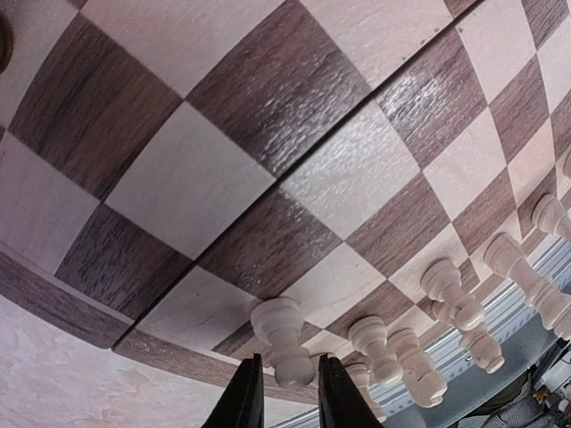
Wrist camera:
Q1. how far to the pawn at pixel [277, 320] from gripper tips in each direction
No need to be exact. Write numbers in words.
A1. Left zero centimetres, up two centimetres and forward zero centimetres.

